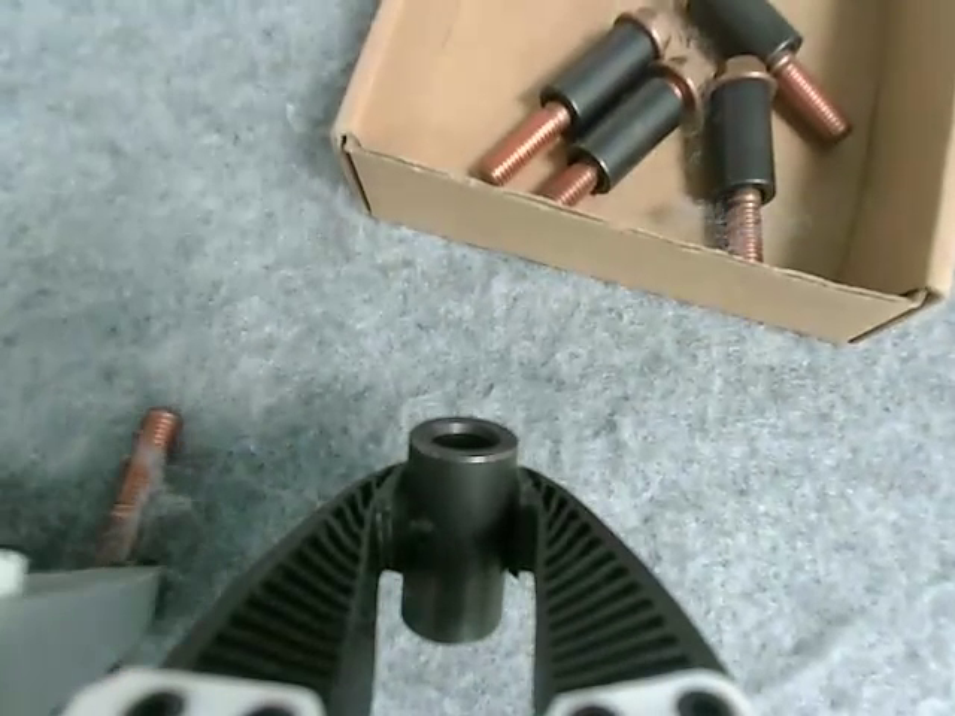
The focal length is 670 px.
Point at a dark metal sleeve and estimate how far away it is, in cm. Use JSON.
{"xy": [740, 26], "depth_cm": 20.4}
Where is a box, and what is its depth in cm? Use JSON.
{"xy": [449, 70], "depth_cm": 21.6}
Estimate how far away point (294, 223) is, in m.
0.201
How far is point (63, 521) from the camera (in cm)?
17.6
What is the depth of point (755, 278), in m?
0.168
